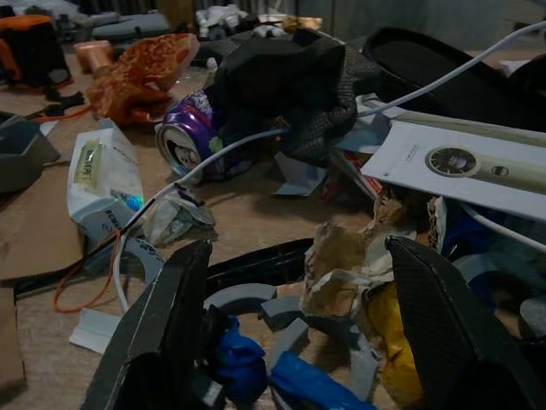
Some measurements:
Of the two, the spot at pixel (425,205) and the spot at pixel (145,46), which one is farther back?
The spot at pixel (145,46).
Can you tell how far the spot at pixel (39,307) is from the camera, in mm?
201mm.
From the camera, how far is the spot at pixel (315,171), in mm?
266mm.
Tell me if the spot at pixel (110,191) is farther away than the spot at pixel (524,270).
Yes.
